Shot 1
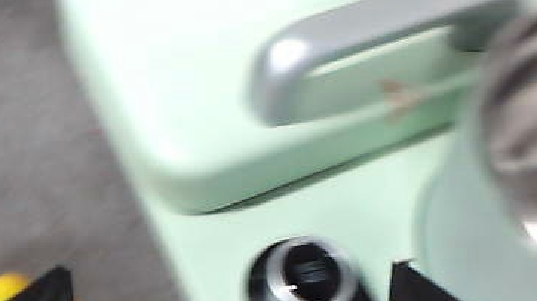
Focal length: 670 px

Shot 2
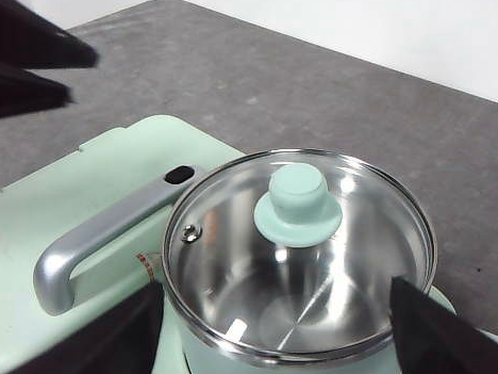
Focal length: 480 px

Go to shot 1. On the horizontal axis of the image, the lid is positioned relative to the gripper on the left.
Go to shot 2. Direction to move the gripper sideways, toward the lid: right.
